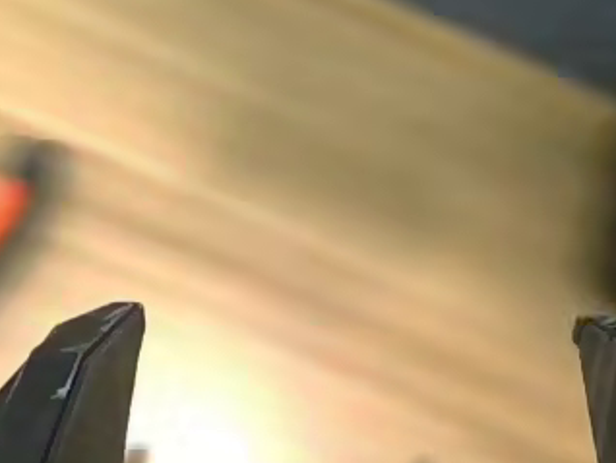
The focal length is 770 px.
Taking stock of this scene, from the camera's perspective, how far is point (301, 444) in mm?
202

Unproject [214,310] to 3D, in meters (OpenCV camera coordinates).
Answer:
(-0.026, 0.022, 0.215)

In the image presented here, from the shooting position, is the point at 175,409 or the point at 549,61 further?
the point at 549,61

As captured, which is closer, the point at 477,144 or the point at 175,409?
the point at 175,409

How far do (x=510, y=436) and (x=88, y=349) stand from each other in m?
0.15

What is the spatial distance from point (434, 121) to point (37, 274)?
13.5cm

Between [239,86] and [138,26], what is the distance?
39mm

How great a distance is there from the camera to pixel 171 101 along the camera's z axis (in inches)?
9.59

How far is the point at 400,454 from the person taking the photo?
0.21 meters

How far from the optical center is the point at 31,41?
0.801 ft

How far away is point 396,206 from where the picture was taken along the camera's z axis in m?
0.24

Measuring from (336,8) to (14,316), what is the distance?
0.489 ft

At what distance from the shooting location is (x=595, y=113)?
271 millimetres

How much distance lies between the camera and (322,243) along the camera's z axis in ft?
0.76

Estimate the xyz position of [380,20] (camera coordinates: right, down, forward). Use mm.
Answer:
(25, -72, 271)

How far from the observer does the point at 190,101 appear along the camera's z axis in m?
0.24

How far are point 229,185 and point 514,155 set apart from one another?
0.314ft

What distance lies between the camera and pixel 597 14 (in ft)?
0.80

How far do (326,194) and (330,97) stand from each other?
0.04 meters

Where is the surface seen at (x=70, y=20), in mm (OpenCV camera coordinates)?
(-76, -67, 250)
